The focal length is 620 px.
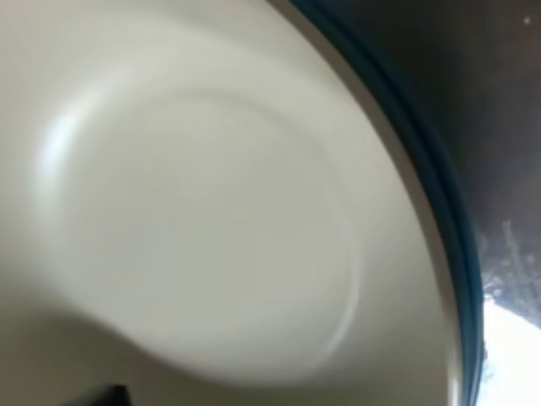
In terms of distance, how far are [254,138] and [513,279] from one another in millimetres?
92

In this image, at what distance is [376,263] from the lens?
7.01 inches

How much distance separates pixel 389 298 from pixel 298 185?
0.04m

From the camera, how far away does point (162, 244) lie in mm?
209

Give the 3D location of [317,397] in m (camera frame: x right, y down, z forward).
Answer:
(0.014, 0.057, 0.181)

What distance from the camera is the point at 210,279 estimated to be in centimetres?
20.6

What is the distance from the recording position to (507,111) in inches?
6.98

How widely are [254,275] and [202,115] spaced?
2.07 inches

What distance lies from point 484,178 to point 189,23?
9.7cm

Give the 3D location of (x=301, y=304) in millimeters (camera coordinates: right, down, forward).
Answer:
(10, 32, 194)

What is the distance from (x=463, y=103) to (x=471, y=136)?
0.033ft

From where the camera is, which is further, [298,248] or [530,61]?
[298,248]

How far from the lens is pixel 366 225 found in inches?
7.01

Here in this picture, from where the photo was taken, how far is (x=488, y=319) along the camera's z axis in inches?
7.56

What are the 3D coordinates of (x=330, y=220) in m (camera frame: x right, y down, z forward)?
(0.018, 0.005, 0.185)

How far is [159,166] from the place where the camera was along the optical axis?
0.667 feet

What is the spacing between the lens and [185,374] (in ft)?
0.67

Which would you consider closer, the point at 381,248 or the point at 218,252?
the point at 381,248

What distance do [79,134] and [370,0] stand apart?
0.10m

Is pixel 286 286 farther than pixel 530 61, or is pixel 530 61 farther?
pixel 286 286

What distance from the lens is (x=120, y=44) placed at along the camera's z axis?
7.20 inches
